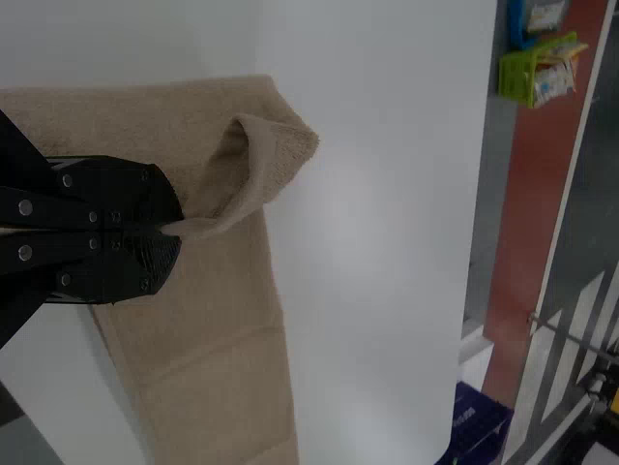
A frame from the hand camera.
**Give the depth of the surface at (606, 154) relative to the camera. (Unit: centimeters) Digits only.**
306.4

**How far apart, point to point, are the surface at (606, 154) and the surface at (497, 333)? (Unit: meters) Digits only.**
1.712

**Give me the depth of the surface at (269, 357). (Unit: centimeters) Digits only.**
43.8

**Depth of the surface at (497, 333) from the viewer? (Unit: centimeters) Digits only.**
306.0

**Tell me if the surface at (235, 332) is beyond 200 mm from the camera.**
Yep.

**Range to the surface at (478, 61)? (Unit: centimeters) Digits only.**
47.4

